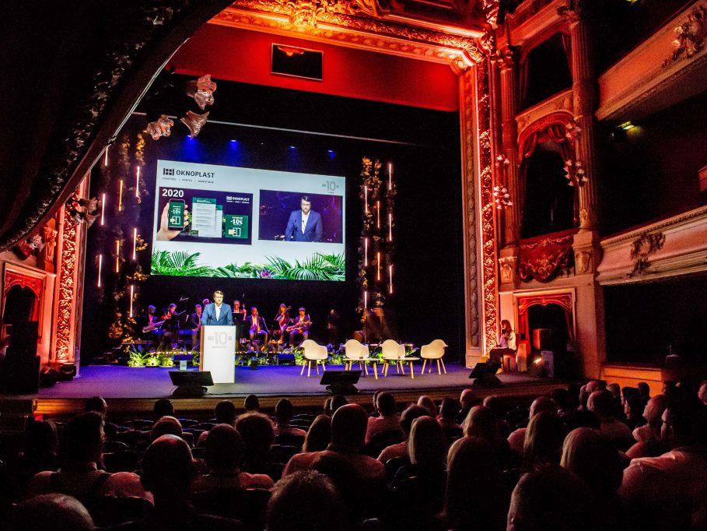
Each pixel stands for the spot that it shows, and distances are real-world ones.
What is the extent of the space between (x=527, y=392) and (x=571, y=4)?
7.81 metres

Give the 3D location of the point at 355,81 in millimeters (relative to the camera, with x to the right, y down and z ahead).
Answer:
(51, -4371, 11536)

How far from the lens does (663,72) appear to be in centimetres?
841

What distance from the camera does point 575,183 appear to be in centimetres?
1002

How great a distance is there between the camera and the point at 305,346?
949 cm

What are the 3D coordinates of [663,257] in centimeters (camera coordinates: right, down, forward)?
(502, -13, 797)

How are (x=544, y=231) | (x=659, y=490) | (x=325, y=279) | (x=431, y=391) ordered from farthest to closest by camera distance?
1. (x=325, y=279)
2. (x=544, y=231)
3. (x=431, y=391)
4. (x=659, y=490)

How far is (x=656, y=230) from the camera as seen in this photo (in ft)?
27.0

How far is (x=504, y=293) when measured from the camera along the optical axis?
1130cm

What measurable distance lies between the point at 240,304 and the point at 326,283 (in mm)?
2373

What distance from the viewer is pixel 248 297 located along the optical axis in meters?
12.7

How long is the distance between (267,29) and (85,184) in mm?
5173

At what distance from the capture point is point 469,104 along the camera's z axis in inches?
486

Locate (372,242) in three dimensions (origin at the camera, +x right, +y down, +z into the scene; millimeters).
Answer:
(541, -645, 13649)

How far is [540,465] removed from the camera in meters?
1.41

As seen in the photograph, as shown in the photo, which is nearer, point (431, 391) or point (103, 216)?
point (431, 391)

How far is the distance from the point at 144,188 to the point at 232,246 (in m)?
2.62

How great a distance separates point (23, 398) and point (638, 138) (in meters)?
12.0

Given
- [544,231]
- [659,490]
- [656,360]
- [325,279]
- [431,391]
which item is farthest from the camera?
[325,279]

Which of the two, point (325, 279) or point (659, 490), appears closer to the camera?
point (659, 490)

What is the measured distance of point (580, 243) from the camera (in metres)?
9.63

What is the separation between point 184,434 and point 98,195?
346 inches

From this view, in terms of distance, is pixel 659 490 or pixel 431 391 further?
pixel 431 391
